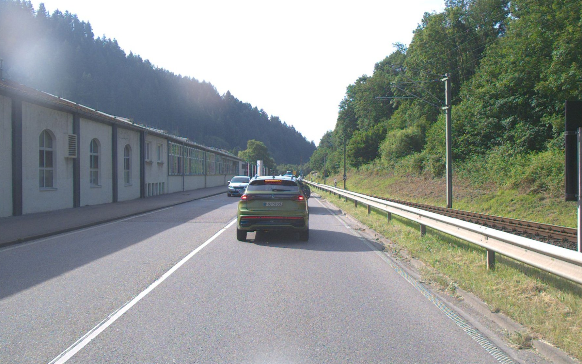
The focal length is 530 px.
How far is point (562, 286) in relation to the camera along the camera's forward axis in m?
6.79

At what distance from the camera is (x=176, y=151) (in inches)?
1672

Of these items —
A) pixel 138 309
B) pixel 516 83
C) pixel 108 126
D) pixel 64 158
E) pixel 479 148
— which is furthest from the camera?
pixel 479 148

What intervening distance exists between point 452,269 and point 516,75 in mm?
32364

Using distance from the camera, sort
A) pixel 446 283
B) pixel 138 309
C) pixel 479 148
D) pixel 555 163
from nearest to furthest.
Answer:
pixel 138 309 → pixel 446 283 → pixel 555 163 → pixel 479 148

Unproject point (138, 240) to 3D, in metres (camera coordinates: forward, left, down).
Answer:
(12.50, 3.60, 1.32)

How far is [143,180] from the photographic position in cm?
3254

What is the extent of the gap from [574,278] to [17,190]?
17043mm

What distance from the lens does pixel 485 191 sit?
37.8 meters

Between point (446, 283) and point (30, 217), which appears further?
point (30, 217)

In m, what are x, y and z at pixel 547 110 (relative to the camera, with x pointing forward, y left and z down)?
(38.08, -18.60, -4.96)

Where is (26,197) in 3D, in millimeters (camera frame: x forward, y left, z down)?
(18361, 9189, 507)

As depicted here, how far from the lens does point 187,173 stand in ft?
153

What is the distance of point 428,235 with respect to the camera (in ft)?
41.5

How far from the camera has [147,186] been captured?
3410 cm

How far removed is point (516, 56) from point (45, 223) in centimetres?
3230

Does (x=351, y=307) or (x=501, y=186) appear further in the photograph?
(x=501, y=186)

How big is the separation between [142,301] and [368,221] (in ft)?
37.5

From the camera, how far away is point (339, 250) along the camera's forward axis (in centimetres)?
1132

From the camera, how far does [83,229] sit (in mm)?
14910

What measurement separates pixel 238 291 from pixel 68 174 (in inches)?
672

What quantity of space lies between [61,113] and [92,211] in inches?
156

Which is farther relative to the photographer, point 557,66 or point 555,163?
point 557,66
